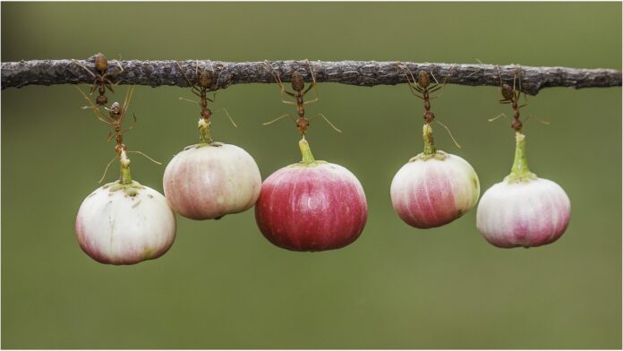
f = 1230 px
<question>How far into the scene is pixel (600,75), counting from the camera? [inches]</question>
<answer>6.6</answer>
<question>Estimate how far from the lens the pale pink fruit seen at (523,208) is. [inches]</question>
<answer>6.2</answer>
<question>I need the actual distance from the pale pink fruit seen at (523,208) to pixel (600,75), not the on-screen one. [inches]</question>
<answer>1.0</answer>
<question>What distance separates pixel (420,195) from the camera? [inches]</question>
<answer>6.1</answer>
